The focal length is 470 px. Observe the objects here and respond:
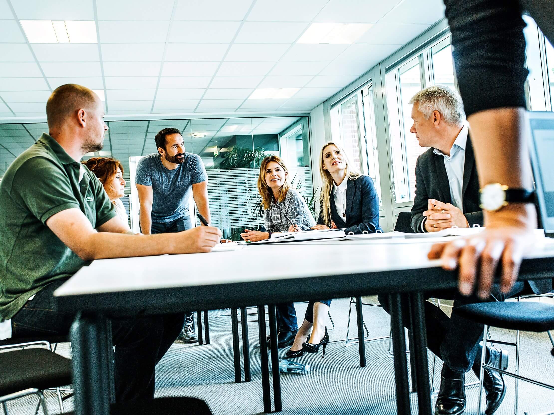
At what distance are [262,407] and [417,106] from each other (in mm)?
1631

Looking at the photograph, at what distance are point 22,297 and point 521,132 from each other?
1.40 meters

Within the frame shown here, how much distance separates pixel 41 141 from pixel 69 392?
4.42 ft

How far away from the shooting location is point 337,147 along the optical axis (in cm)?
347

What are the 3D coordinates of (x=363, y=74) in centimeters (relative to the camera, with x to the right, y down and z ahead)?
(110, -169, 598)

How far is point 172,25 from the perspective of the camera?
4141 millimetres

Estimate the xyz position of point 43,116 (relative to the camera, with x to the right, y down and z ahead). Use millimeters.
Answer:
(-3260, -1270, 6586)

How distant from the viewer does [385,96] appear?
218 inches

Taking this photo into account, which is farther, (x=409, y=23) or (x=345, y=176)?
(x=409, y=23)

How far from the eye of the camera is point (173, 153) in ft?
11.9

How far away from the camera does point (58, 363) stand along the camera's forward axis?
3.67ft

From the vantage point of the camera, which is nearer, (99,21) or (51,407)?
(51,407)

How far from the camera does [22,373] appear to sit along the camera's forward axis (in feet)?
3.44

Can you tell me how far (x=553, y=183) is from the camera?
89cm

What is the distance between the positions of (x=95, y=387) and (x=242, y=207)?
22.9ft

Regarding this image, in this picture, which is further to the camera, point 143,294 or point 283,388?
point 283,388

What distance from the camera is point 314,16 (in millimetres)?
4195

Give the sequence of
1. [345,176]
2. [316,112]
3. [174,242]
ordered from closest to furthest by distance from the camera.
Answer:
1. [174,242]
2. [345,176]
3. [316,112]

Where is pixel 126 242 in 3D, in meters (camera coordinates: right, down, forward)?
(-0.43, 0.10, 1.35)

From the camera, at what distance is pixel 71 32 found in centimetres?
415

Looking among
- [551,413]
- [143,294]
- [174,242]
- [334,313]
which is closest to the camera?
[143,294]

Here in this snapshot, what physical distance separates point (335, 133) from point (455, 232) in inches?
233

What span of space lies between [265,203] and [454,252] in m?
3.44
